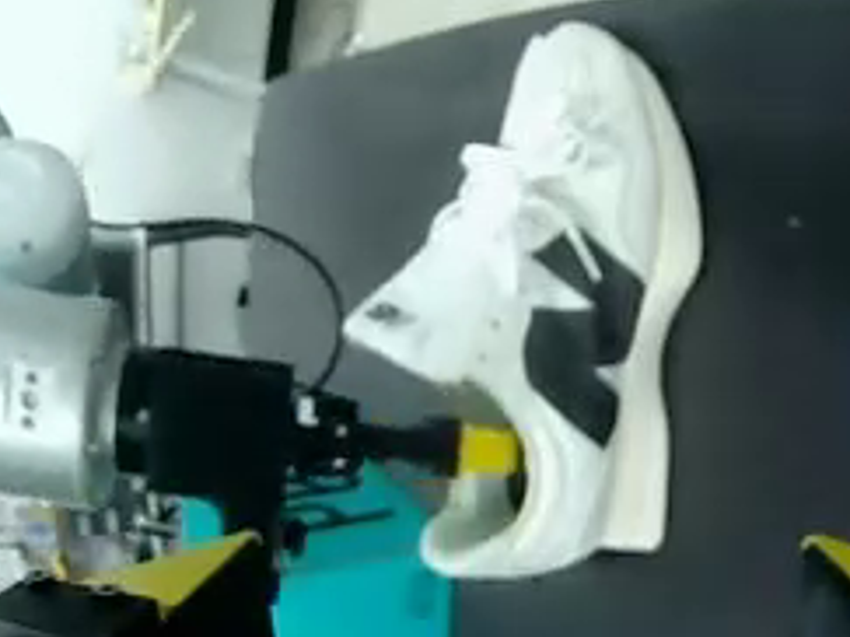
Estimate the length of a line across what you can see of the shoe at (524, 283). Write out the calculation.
Actual size ≈ 28.3 cm
Edge pixels: (485, 576), (560, 25)
Apparent size = √((560 − 485)² + (576 − 25)²) = 556 px
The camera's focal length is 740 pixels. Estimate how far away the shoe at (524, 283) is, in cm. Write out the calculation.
Distance = focal length × actual size / apparent size = 740 × 28.3 / 556 = 37.7 cm
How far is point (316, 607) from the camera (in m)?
0.495
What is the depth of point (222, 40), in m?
3.008
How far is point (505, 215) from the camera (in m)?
0.343
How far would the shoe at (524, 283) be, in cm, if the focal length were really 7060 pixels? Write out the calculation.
Distance = focal length × actual size / apparent size = 7060 × 28.3 / 556 = 359.3 cm
